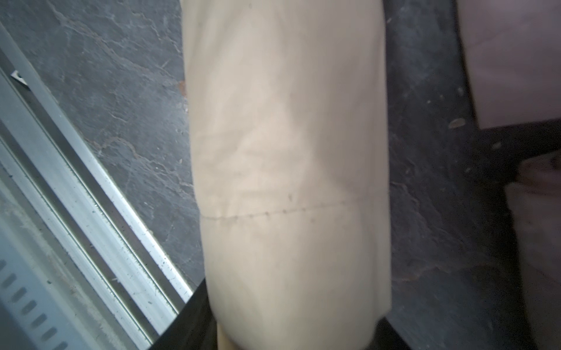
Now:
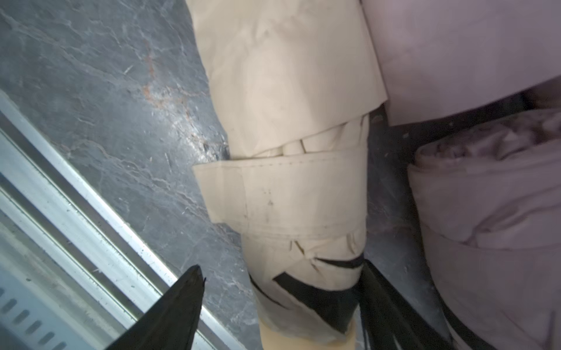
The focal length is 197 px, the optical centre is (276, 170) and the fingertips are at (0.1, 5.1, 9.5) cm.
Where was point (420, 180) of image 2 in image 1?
[537, 206]
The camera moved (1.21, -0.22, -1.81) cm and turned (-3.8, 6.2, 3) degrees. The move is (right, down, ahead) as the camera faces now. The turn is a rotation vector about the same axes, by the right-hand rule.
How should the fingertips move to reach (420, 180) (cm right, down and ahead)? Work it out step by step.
Match in image 1: (537, 206)
Lens distortion: small
Corrected for the turn = (537, 206) rotated by (3.8, -6.2, -3) degrees = (485, 178)
Parallax in x = 485 - 420 = 65 px
Pixels from centre = 485 - 276 = 209 px
Depth = (focal length * move right - pixels from centre * move ahead) / parallax = (197 * 1.21 - 209 * (-1.81)) / 65 = (238.37 - (-378.29)) / 65 = 616.66 / 65 = 9.5 cm
Right of the camera = (x - centre x) * depth / focal length = (420 - 276) * 9.5 / 197 = 6.9 cm
Down from the camera = (y - centre y) * depth / focal length = (180 - 170) * 9.5 / 197 = 0.5 cm
Offset = (right, down, depth) - fingertips = (6.9, 0.5, 9.5) - (0.1, 5.1, 9.5) = (6.8, -4.6, 0.0) cm
Between the fingers? no
